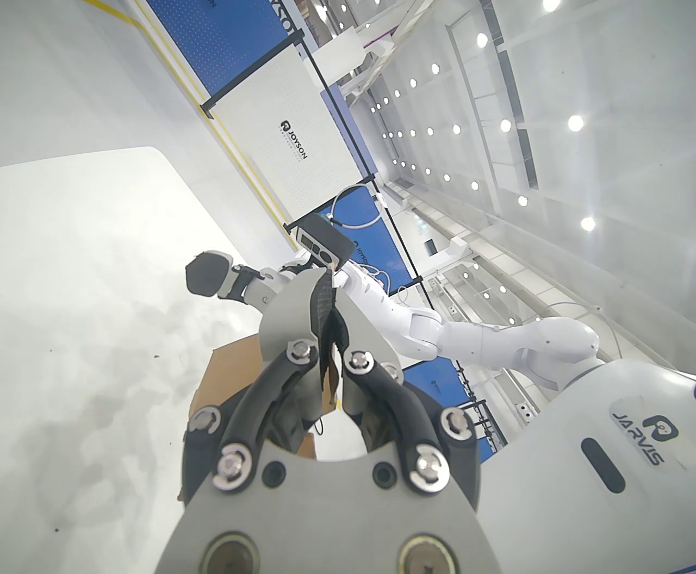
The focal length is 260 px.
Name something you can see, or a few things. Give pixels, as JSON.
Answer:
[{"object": "carton", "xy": [234, 368]}]

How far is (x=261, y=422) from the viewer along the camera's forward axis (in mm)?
69

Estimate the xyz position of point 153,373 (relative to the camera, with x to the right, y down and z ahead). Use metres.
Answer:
(-0.219, 0.099, 0.309)

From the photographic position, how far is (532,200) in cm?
447.7

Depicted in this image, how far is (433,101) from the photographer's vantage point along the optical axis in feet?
17.421

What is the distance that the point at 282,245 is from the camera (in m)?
2.736

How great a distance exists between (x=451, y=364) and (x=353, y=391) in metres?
4.003

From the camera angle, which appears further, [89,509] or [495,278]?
[495,278]

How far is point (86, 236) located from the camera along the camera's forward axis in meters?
0.302

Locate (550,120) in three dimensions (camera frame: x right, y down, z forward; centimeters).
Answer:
(309.1, -242.2, 343.1)

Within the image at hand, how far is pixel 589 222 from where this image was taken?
3.677 metres

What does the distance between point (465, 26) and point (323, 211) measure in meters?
4.030

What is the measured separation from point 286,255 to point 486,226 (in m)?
5.169

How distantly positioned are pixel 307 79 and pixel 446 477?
3.020 m

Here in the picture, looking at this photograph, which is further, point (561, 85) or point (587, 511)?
point (561, 85)

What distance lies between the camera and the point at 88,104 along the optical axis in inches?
45.64

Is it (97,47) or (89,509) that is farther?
(97,47)

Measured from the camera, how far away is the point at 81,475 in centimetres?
20.0
